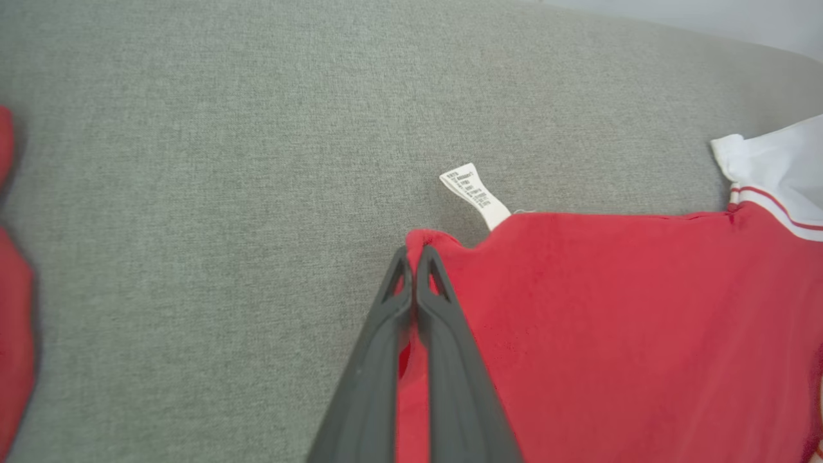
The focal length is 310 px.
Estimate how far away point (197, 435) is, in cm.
11.6
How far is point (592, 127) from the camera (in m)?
0.201
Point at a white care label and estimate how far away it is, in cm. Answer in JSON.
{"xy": [474, 195], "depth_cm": 15.9}
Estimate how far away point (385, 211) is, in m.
0.155
